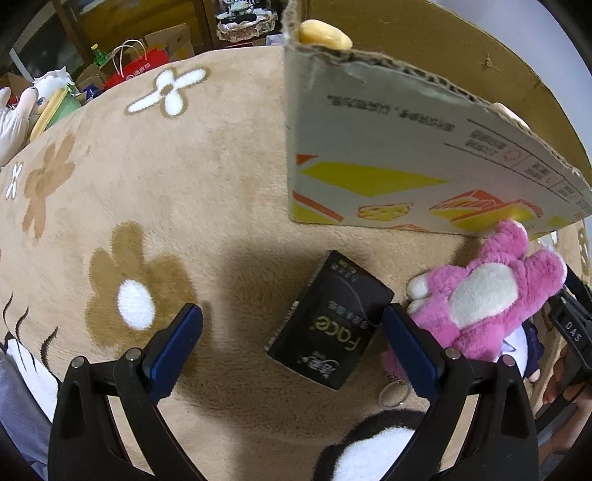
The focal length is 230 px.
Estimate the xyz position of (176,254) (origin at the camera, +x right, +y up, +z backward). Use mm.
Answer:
(-75, -8, -133)

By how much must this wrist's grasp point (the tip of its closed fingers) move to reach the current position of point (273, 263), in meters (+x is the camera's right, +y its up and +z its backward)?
(-0.011, 0.022, -0.003)

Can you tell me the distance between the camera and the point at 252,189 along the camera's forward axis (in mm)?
145

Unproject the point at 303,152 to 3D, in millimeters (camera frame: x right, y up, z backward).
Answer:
(3, 28, -69)

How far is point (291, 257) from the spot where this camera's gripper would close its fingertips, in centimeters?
2.6

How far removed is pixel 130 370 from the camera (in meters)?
0.05

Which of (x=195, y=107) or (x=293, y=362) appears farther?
(x=195, y=107)

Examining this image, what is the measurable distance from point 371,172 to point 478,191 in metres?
0.05

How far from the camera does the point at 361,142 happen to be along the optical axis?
0.198 feet

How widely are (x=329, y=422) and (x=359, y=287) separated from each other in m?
0.09

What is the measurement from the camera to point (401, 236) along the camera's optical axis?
13.8cm

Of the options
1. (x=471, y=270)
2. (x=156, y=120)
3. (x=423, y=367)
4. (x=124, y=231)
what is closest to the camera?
(x=423, y=367)

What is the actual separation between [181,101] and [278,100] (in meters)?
0.09

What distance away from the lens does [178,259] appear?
13.3 centimetres

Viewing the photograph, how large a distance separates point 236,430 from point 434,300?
143mm

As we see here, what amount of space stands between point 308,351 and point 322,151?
3.46 inches

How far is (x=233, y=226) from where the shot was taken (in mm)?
139

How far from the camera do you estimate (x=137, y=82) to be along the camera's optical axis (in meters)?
0.18

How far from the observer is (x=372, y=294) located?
4.32 inches

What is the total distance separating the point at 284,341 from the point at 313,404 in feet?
0.18

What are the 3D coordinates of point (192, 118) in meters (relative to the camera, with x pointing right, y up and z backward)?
(-0.086, 0.106, -0.161)

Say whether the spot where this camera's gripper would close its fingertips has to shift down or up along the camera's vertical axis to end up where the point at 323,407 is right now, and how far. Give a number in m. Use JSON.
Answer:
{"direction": "down", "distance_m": 0.067}

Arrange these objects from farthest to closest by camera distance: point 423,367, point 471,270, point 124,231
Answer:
point 124,231
point 471,270
point 423,367

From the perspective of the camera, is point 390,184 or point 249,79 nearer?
point 390,184

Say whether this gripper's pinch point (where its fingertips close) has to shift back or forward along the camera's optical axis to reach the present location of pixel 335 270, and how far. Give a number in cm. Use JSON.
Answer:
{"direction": "back", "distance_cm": 1.8}

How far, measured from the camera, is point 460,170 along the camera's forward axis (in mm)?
64

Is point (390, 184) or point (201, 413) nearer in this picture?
point (390, 184)
